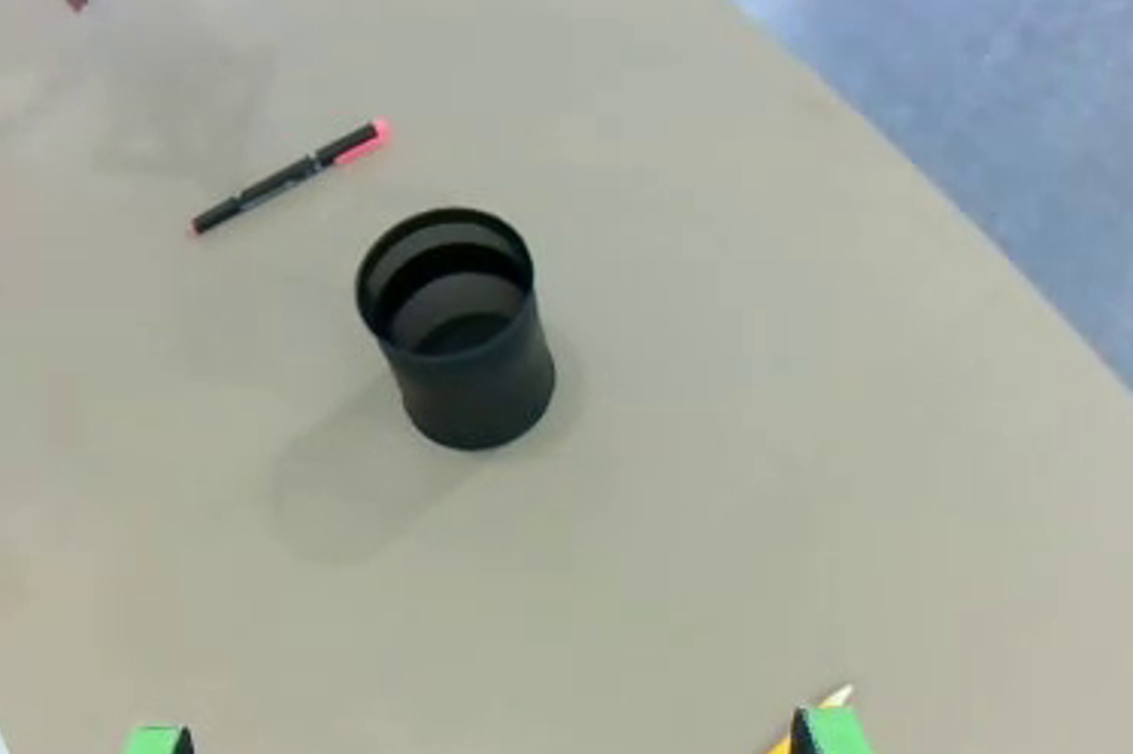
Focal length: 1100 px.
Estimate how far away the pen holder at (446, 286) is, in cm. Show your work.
Physical span ≈ 12.3 cm
Opposite edges: (413, 216), (517, 438)
Span in pixels = √((517 - 413)² + (438 - 216)²) = 245 px
Distance from the camera = focal length · physical span / span in pixels = 1100 · 12.3 / 245 = 55.2 cm
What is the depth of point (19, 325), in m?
0.650
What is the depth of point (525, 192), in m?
0.630
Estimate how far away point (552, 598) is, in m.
0.525
